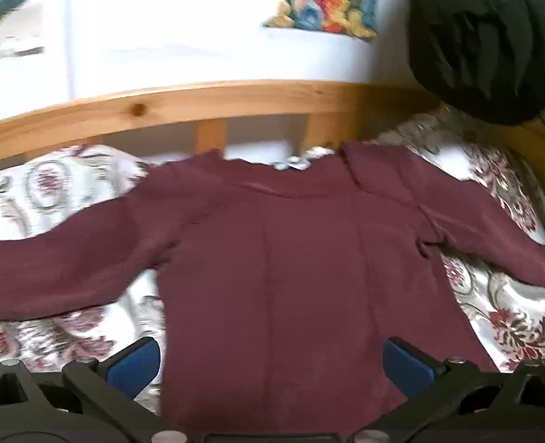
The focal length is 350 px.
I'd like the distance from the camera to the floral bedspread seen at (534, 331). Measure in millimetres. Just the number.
351
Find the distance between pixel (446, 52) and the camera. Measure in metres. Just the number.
0.400
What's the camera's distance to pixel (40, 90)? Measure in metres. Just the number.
0.454
